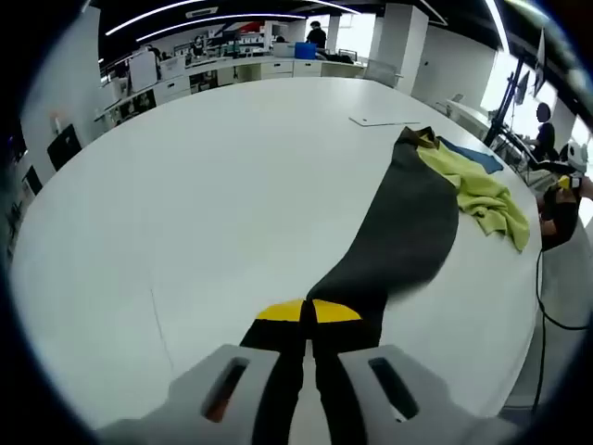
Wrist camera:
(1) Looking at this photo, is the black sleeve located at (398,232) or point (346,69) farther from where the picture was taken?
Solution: point (346,69)
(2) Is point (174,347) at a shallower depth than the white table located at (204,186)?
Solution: yes
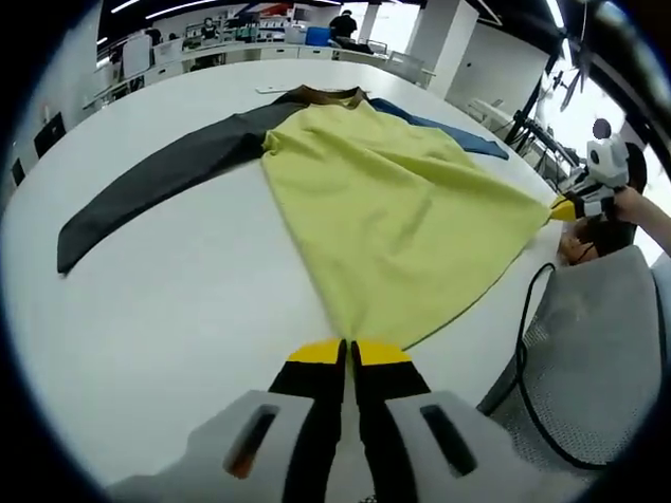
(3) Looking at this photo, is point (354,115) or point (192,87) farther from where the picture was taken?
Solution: point (192,87)
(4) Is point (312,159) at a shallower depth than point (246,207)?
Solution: no
